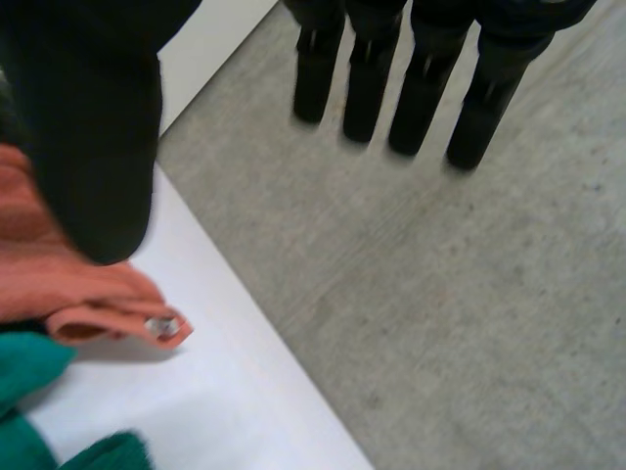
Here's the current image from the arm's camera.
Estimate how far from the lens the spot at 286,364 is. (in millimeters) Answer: The camera is 697 millimeters from the spot at 286,364.
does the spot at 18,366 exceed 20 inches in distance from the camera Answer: no
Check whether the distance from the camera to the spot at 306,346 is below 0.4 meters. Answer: no
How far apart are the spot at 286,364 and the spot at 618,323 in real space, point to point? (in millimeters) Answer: Close to 526 millimeters.
